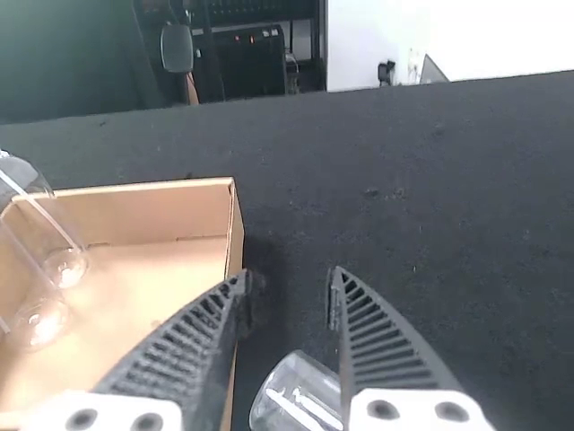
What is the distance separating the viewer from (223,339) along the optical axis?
0.105m

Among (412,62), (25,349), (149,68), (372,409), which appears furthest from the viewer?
(412,62)

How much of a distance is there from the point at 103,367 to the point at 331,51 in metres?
1.706

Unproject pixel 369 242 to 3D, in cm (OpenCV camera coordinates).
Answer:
(6.1, 2.2, 28.1)

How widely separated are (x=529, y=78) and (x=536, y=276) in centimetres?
26.3

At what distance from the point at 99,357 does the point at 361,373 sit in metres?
0.198

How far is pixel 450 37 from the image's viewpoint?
3.556 feet

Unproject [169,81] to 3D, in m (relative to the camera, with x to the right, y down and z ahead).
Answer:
(-0.268, -0.310, 0.974)

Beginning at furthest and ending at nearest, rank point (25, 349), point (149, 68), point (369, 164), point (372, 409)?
1. point (149, 68)
2. point (369, 164)
3. point (25, 349)
4. point (372, 409)

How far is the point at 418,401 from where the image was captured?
0.261 ft

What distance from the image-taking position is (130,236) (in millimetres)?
296

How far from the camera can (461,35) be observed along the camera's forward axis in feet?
3.365

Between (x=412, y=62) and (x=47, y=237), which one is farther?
(x=412, y=62)

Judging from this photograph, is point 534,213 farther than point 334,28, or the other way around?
point 334,28

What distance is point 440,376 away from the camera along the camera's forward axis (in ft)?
0.290

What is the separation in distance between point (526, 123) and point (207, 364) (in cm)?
37.4

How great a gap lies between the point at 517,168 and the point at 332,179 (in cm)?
14.5

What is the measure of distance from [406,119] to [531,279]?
0.630ft

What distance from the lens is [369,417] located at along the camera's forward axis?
0.247 feet

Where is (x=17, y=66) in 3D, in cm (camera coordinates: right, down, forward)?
(-41.0, -22.4, 63.3)

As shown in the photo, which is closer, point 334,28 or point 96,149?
point 96,149

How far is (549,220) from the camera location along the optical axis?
0.279 meters

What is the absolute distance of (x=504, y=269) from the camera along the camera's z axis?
254 mm
